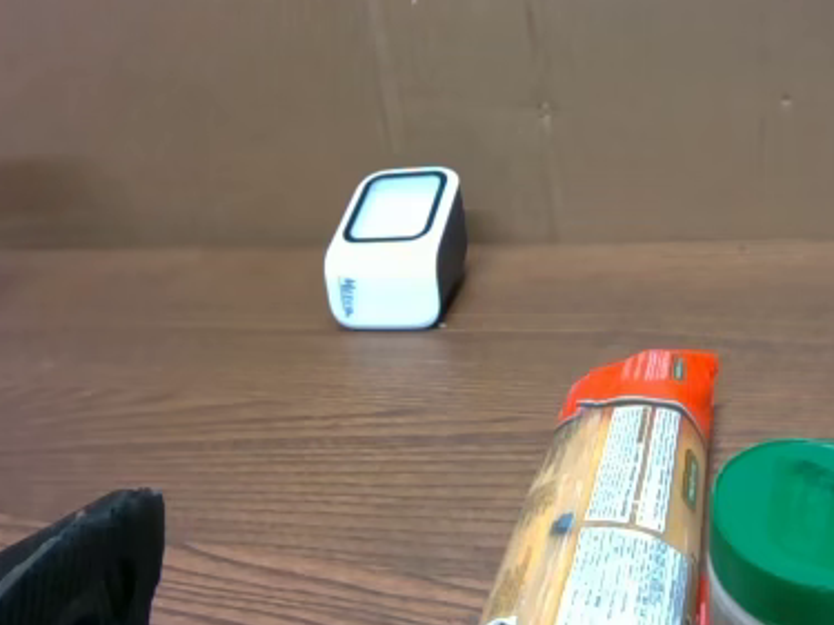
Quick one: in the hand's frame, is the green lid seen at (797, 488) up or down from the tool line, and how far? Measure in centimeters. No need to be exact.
Move the gripper 9 cm down.
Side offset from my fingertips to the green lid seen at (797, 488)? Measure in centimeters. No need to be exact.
Approximately 9 cm to the right.
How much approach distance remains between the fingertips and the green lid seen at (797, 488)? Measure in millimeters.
114 mm from the fingertips.
